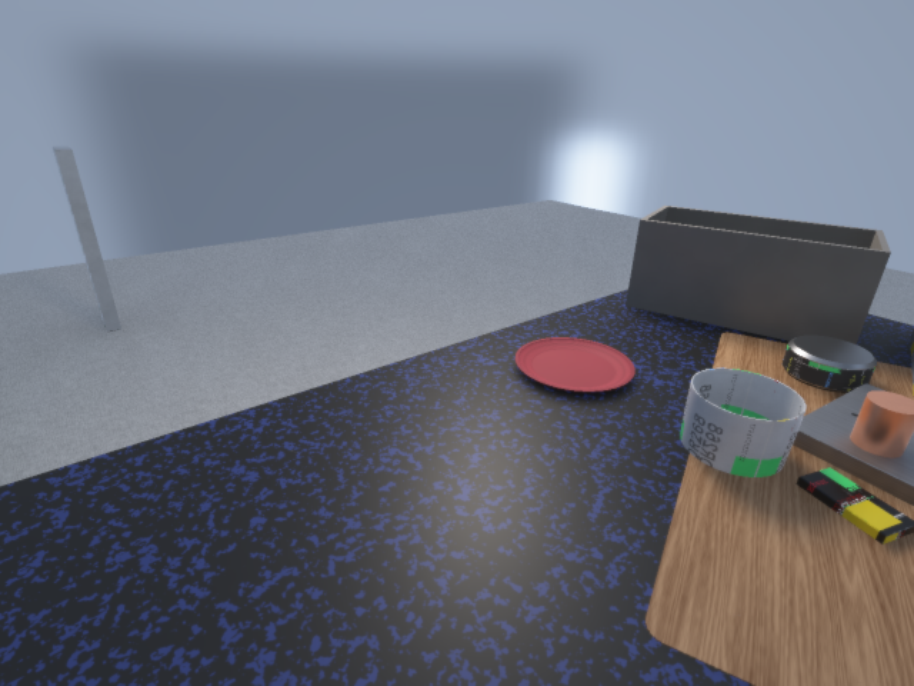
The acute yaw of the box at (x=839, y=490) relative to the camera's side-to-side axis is 69 degrees.
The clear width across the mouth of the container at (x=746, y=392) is 87 mm.
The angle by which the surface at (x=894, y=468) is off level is 2 degrees.
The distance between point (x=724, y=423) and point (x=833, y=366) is 230 mm.
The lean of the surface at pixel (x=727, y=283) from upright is 0 degrees.
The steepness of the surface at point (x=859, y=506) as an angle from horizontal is 1 degree.
